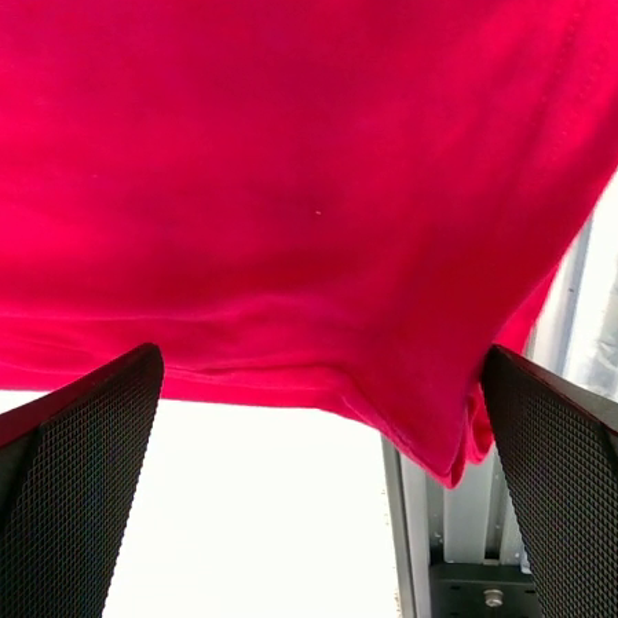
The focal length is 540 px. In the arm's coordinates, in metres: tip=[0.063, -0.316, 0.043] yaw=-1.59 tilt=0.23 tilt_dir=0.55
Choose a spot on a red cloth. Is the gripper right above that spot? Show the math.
Red cloth: at (300, 174)
Spot straight below the gripper: (329, 303)
Error right in the image ≈ -0.008 m
Error up in the image ≈ 0.044 m
Image right, in the arm's axes = (cos(yaw), sin(yaw)) = (cos(-1.59), sin(-1.59)) = (-0.019, -1.000)
Image up, in the arm's axes = (-sin(yaw), cos(yaw)) = (1.000, -0.019)
Move = error right · image right + error up · image up = -0.008 · (-0.019, -1.000) + 0.044 · (1.000, -0.019) = (0.044, 0.007) m
Goal = tip + move = (0.063, -0.316) + (0.044, 0.007) = (0.107, -0.309) m
Distance to move = √(0.044² + 0.007²) = 0.045 m
Lined up (within 0.02 m)? 0.045 ≥ 0.02, so no
